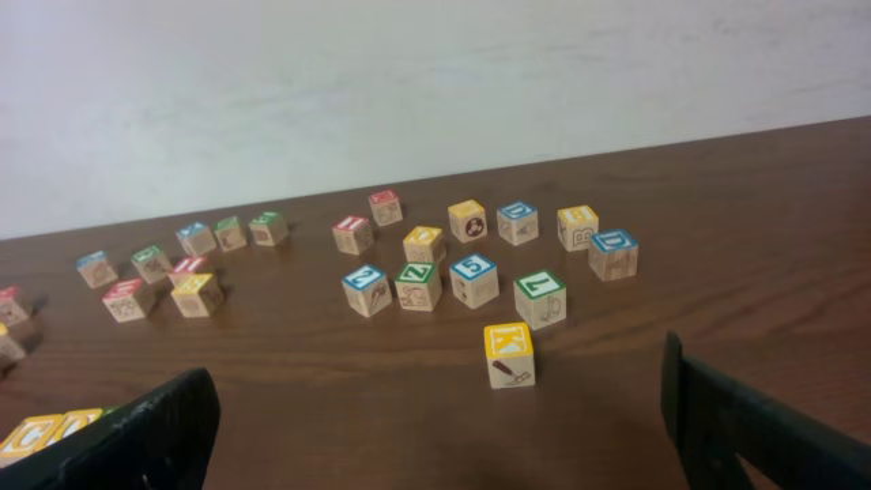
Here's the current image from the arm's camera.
The plain yellow-faced cube seen at 467,217 lies ahead of the gripper tips, along the gripper axis, by 35.2 cm.
The lateral shift required before the jaws line up with the plain yellow-faced cube seen at 467,217 is 3.5 cm right.
From the end effector fingertips to the yellow block seen at 506,338 it is 21.1 cm.
